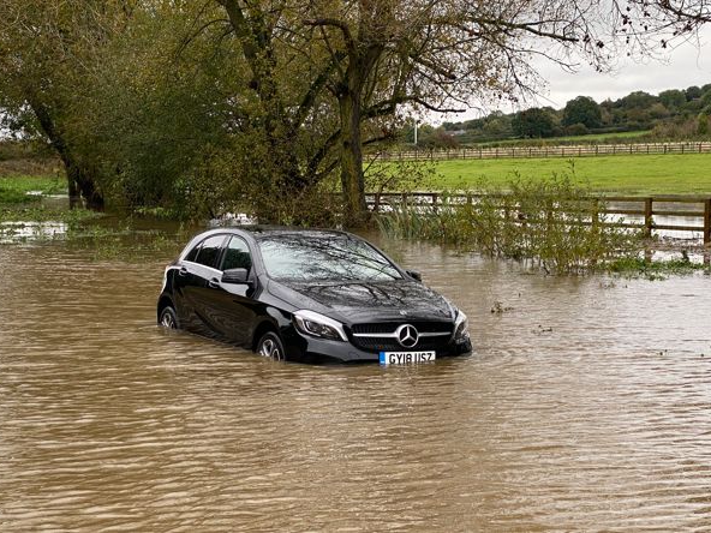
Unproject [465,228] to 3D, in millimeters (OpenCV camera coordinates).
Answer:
(2534, -873, 28324)

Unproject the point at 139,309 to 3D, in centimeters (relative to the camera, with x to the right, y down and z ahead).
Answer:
(-308, 61, 1748)

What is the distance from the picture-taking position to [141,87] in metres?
39.2

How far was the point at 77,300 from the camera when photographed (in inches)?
737

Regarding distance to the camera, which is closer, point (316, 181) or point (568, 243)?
point (568, 243)

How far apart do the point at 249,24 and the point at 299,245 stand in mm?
23886

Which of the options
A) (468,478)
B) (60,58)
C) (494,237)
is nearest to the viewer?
(468,478)

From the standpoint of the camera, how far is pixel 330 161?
38369 mm

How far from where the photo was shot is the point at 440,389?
35.6 ft

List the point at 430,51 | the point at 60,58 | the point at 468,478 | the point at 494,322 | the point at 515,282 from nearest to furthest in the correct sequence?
the point at 468,478, the point at 494,322, the point at 515,282, the point at 430,51, the point at 60,58

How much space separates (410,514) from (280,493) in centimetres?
88

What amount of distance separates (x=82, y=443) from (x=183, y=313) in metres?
5.72

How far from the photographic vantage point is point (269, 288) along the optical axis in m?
12.4

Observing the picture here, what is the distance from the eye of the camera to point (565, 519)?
660 cm

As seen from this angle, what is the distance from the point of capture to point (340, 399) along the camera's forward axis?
34.0 ft

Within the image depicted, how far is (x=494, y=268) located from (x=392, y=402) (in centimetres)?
1491

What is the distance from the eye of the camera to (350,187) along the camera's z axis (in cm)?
3597

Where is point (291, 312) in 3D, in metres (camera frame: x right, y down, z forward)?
(-0.62, 0.45, 11.92)

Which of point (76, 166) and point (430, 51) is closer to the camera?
point (430, 51)

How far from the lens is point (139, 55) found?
3990 centimetres

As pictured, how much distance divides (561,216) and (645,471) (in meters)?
16.8

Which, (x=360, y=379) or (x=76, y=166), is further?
(x=76, y=166)

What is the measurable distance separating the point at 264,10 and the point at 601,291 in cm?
1845
